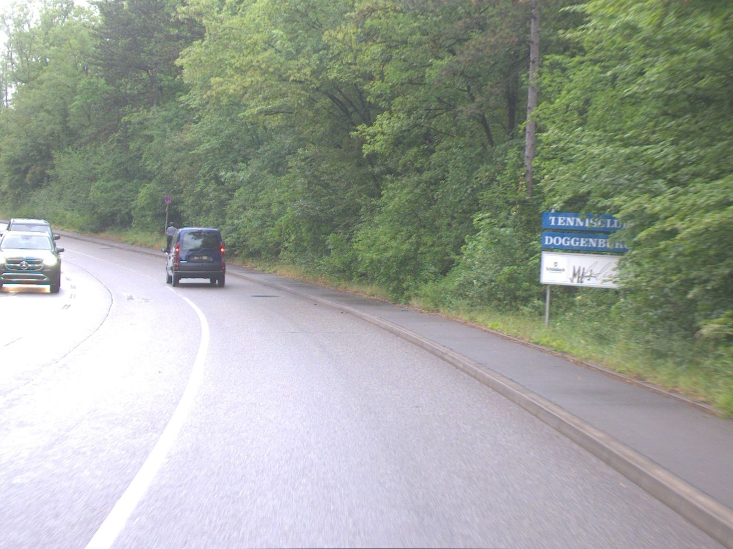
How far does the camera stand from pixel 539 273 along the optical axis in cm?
2858

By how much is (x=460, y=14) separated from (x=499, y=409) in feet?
63.1

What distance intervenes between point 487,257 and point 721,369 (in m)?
16.3

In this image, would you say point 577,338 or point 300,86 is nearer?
point 577,338

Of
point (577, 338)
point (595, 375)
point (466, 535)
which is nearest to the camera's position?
point (466, 535)

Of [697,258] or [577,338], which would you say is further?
[577,338]

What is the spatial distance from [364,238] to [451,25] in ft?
44.7

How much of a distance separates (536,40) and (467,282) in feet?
16.9

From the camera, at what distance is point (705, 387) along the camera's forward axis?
1503 centimetres

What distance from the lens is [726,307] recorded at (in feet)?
55.6

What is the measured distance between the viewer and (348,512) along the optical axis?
9.23 metres

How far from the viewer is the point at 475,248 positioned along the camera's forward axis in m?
31.7

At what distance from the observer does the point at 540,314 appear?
2752 cm

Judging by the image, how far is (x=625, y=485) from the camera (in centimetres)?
1030

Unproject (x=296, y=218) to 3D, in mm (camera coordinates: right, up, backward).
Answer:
(-2255, 1790, -50656)

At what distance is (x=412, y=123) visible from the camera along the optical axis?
3588 centimetres

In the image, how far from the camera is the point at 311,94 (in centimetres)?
4014

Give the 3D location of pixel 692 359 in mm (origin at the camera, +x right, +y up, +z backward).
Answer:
(3656, -952, -17604)

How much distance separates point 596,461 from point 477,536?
3.19m

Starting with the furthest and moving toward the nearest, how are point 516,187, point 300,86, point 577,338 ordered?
point 300,86 → point 516,187 → point 577,338

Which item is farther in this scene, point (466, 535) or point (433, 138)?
point (433, 138)

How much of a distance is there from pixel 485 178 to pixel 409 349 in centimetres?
1076

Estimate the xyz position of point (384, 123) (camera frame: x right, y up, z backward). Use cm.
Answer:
(46, 398, -4150)
